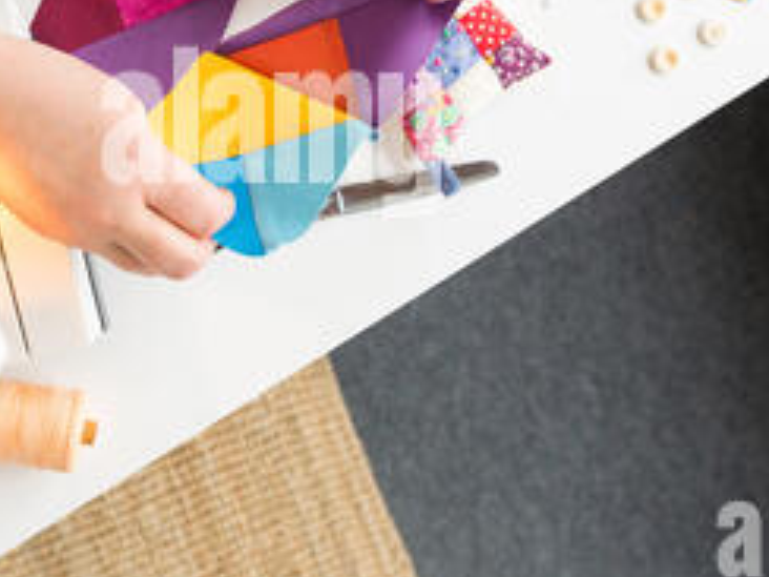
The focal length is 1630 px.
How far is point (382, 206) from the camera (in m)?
0.911
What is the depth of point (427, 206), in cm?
91.8
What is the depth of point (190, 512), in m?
1.215
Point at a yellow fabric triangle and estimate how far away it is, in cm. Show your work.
Location: (234, 111)
Edges: (149, 115), (341, 111)
Size in the image = sqrt((341 - 149)**2 + (115 - 111)**2) = 192 px
True size ~ 10.5 cm
Distance from the camera = focal length * true size / size in the image = 1630 * 10.5 / 192 = 89.1 cm
